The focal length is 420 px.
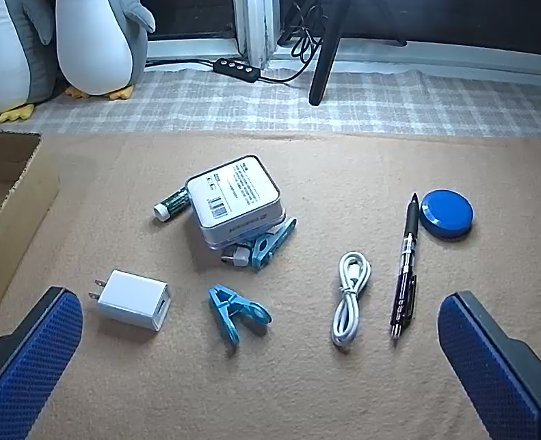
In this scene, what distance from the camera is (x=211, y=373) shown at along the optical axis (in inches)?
11.23

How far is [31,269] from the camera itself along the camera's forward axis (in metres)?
0.343

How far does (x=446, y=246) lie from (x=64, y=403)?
0.335 metres

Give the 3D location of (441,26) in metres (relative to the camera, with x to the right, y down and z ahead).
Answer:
(0.262, -0.285, 0.550)

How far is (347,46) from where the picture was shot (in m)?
0.572

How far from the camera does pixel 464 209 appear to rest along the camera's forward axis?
0.360 metres

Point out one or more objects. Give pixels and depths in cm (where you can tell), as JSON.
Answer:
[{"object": "glossy white case", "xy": [234, 200], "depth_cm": 34.0}, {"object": "white charger", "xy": [134, 299], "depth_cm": 29.9}, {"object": "round blue lid", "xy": [446, 213], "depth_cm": 35.9}, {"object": "black pen", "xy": [405, 267], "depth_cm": 32.9}, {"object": "coiled white cable", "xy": [351, 298]}, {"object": "blue plastic clip", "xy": [231, 307], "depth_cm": 31.0}]

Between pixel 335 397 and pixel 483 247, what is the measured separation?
19.0 centimetres

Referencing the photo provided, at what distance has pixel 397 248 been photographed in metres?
0.353

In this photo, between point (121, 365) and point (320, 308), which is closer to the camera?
point (121, 365)

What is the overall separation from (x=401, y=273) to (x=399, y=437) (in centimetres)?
13.2

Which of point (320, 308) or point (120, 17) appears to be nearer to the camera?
point (320, 308)

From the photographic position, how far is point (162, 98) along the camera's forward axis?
1.726ft

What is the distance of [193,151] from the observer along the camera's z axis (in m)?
0.447

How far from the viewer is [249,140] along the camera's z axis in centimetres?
45.6

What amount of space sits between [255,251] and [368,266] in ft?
0.300

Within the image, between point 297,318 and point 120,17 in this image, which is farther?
point 120,17

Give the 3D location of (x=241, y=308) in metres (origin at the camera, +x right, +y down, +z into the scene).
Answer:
(-0.022, 0.066, 0.310)
